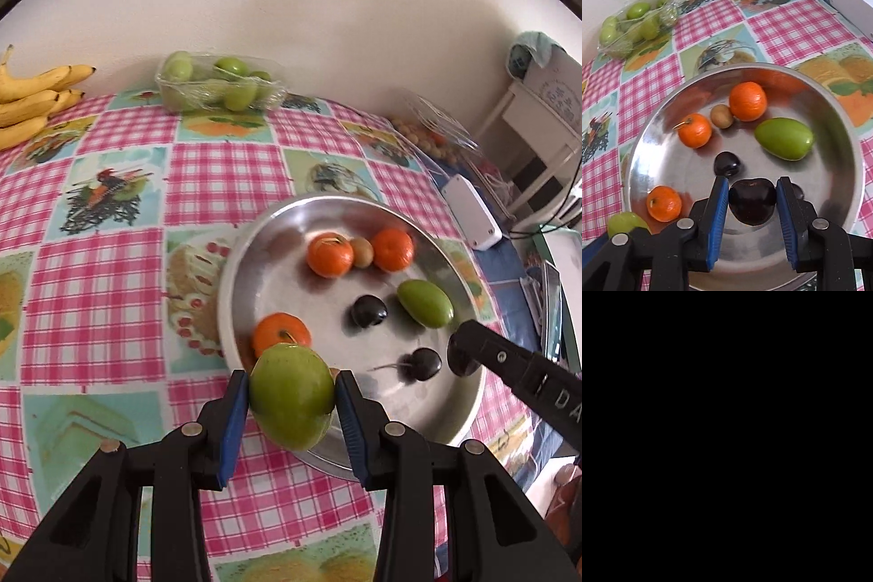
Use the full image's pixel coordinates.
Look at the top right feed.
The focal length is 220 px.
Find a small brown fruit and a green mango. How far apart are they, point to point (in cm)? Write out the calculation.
Small brown fruit: pixel (722, 116), depth ≈ 22.5 cm
Green mango: pixel (784, 138), depth ≈ 18.5 cm
Difference across the image ≈ 6.2 cm
Depth difference = 22.5 − 18.5 = 4.0 cm
Total distance = √(difference across the image² + depth difference²) = √(6.2² + 4.0²) = 7.4 cm
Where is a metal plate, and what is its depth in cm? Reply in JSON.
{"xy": [838, 119], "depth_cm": 17.8}
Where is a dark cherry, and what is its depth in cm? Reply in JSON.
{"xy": [753, 201], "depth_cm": 11.8}
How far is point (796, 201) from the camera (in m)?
0.094
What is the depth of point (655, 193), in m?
0.194
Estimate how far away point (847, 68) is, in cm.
23.7
